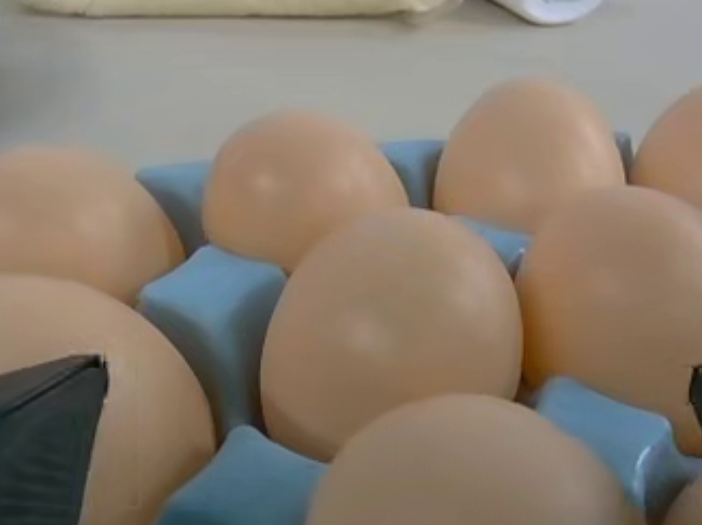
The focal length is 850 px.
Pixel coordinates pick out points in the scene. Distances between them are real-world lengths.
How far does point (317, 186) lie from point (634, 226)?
0.052m

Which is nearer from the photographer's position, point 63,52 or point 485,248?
point 485,248

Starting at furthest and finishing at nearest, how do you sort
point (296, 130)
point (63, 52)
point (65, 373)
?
point (63, 52), point (296, 130), point (65, 373)

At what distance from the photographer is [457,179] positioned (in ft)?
0.546

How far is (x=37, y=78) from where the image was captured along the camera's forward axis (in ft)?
0.947

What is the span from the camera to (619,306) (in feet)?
0.384

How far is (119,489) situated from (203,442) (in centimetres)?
1.6

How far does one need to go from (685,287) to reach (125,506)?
0.081 meters

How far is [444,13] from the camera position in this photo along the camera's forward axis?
0.374 metres

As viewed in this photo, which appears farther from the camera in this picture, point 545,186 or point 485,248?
point 545,186

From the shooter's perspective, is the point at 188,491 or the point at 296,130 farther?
the point at 296,130

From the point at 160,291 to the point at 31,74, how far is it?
188 millimetres

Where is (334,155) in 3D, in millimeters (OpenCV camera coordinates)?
(-3, -19, 151)

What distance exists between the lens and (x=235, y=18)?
35.8cm

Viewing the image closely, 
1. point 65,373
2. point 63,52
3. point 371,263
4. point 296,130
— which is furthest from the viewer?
point 63,52

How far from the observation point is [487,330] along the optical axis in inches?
4.57

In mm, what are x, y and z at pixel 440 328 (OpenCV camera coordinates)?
(12, 9, 113)

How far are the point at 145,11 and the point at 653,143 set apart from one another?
0.241 metres

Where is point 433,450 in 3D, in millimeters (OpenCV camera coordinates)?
(9, 20, 89)

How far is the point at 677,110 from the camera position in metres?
0.175

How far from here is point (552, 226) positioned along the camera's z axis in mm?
130

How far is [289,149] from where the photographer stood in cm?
15.0

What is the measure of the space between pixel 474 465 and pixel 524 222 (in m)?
0.078
